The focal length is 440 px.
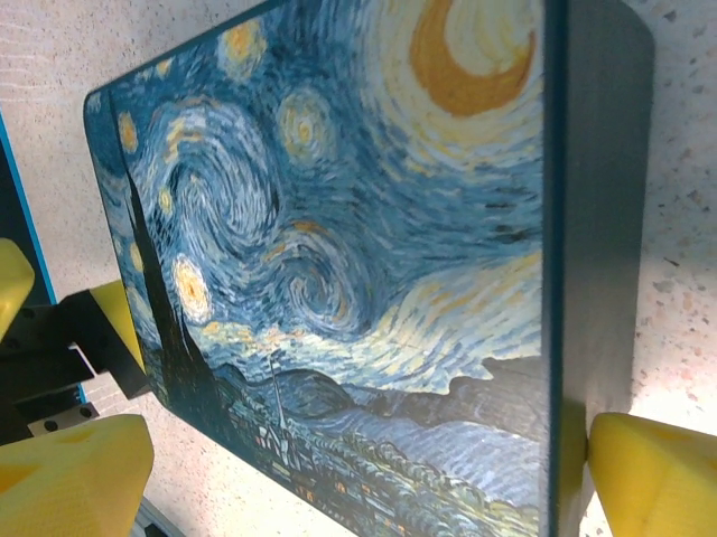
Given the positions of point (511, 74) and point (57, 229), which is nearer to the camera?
point (511, 74)

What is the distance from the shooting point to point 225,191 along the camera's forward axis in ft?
0.368

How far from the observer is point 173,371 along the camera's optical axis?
0.557 ft

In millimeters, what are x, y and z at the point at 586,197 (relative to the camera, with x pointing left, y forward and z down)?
(-36, 70, -12)

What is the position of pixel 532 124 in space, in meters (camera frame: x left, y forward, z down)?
(-0.024, 0.059, -0.020)

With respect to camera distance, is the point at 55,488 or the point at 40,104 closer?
the point at 55,488

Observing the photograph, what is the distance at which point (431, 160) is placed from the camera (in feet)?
0.229

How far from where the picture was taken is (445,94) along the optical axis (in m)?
0.065

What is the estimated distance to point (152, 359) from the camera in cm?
18.2

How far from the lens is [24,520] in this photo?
62 millimetres

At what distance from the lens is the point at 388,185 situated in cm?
7.7

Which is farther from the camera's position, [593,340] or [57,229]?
[57,229]

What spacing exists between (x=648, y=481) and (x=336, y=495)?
0.073 m

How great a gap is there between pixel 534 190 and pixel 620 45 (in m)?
0.041

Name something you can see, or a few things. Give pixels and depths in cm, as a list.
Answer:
- box [359,246]: 8.5 cm

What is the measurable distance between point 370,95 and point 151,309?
13.2 cm

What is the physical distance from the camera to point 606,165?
0.079 meters

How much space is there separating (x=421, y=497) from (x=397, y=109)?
0.254 feet
